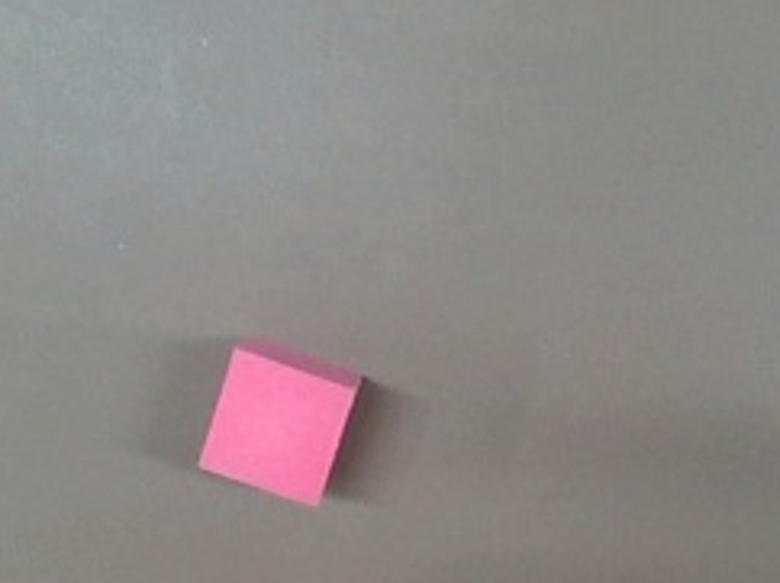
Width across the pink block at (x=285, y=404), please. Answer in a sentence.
The physical width of the pink block at (x=285, y=404) comes out to 58 mm.

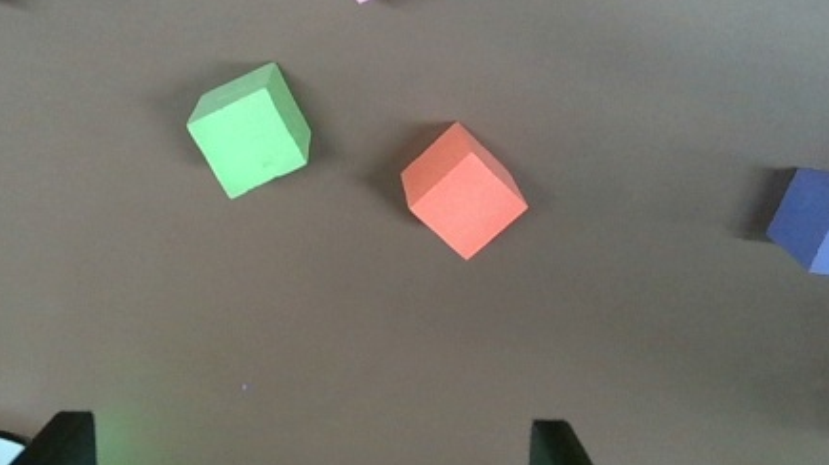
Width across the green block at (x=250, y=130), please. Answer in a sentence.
The physical width of the green block at (x=250, y=130) comes out to 72 mm.

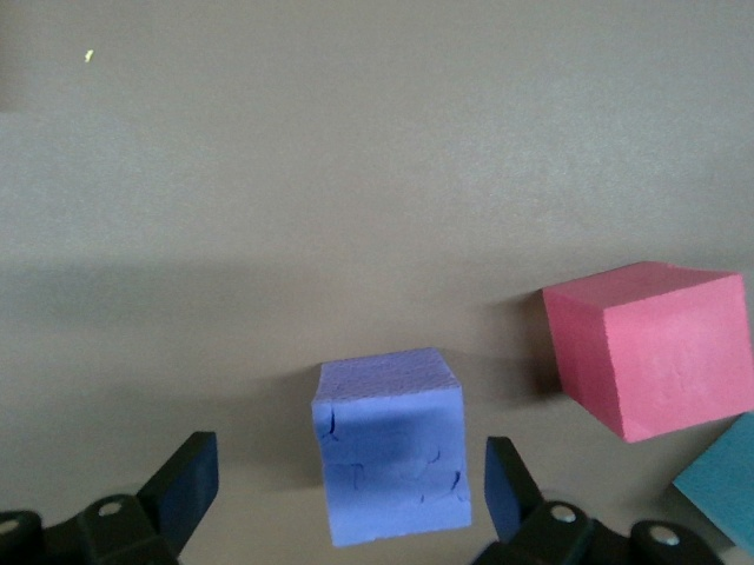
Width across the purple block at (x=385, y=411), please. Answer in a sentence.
The physical width of the purple block at (x=385, y=411) comes out to 56 mm.

